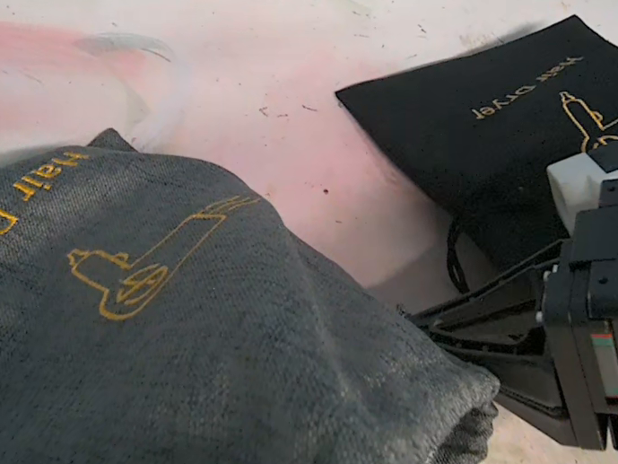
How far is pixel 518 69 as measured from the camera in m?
0.391

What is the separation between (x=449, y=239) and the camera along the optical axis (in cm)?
35.3

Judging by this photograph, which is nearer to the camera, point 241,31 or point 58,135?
point 58,135

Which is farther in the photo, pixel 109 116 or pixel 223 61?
pixel 223 61

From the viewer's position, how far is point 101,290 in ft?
0.716

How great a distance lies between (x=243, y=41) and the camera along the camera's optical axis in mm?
390

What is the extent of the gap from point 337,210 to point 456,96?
10.9 centimetres

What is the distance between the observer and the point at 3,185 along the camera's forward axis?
10.50 inches

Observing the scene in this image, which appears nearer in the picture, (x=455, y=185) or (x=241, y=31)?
(x=455, y=185)

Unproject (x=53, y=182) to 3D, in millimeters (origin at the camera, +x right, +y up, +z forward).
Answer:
(-110, 21, 269)

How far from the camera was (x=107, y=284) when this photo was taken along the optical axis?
0.219 metres

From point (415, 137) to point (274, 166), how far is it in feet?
0.284

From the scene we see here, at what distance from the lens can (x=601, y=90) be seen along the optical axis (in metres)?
0.349

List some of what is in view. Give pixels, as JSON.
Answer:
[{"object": "grey pouch", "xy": [60, 372]}]

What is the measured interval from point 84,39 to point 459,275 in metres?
0.254

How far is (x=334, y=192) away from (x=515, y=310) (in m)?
0.146

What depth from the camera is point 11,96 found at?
1.075ft

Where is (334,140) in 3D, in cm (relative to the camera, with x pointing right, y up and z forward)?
(1.6, 5.3, 37.2)
